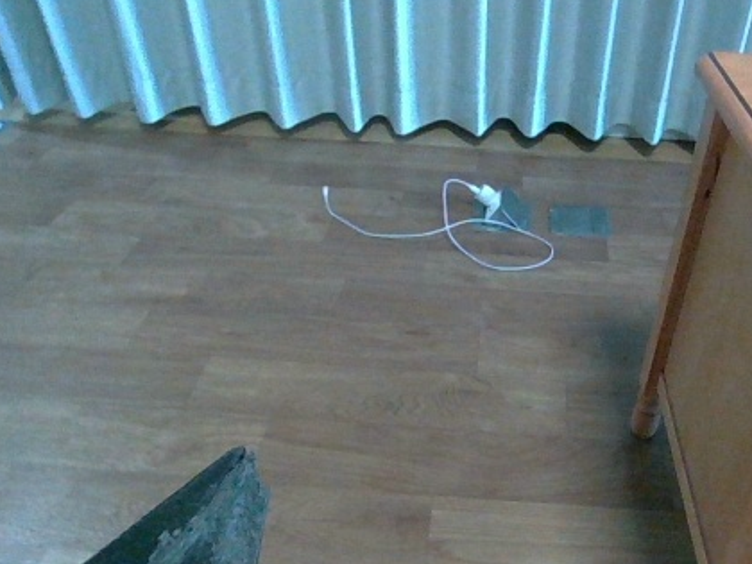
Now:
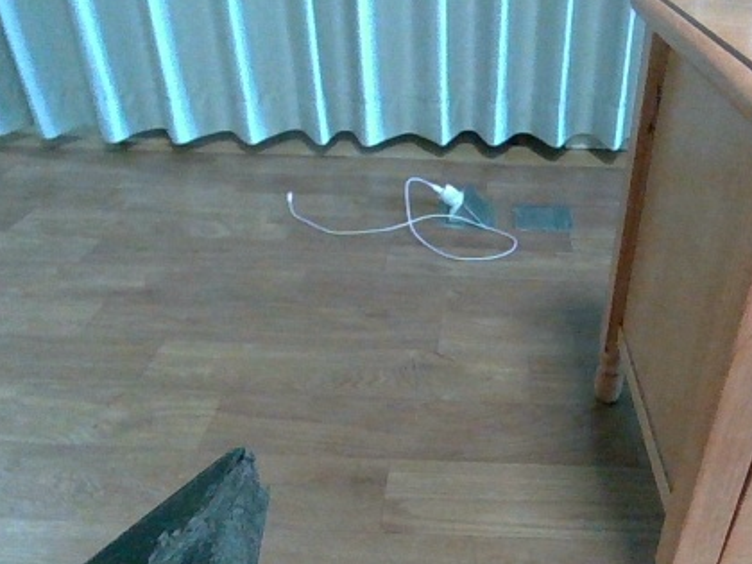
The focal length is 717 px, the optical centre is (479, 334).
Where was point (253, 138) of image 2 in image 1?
[287, 122]
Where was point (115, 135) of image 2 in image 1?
[151, 115]
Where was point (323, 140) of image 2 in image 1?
[357, 127]
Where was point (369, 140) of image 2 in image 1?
[404, 127]
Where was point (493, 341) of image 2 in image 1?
[531, 364]
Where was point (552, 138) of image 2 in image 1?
[590, 131]
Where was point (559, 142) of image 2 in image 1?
[597, 135]
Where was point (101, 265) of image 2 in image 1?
[142, 269]
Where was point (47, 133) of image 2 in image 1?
[83, 112]
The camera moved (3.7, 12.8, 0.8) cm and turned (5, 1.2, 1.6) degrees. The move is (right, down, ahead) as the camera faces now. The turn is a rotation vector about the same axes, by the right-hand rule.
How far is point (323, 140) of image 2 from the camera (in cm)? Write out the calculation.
Same point in image 1: (357, 127)
Lens distortion: small
With the camera's turn undone = (357, 127) rotated by (-5, -1.2, -1.6) degrees = (339, 196)
Disparity in y = 196 - 140 = 56 px
Pixels from centre = 196 - 334 = -138 px
Depth = (focal length * move down - pixels from centre * move ahead) / disparity = (717 * 12.8 - (-138) * 0.8) / 56 = (9177.6 - (-110.4)) / 56 = 9288 / 56 = 165.9 cm
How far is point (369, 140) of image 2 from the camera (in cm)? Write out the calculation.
Same point in image 1: (404, 127)
Lens distortion: small
With the camera's turn undone = (404, 127) rotated by (-5, -1.2, -1.6) degrees = (386, 195)
Disparity in y = 195 - 140 = 55 px
Pixels from centre = 195 - 334 = -139 px
Depth = (focal length * move down - pixels from centre * move ahead) / disparity = (717 * 12.8 - (-139) * 0.8) / 55 = (9177.6 - (-111.2)) / 55 = 9288.8 / 55 = 168.9 cm
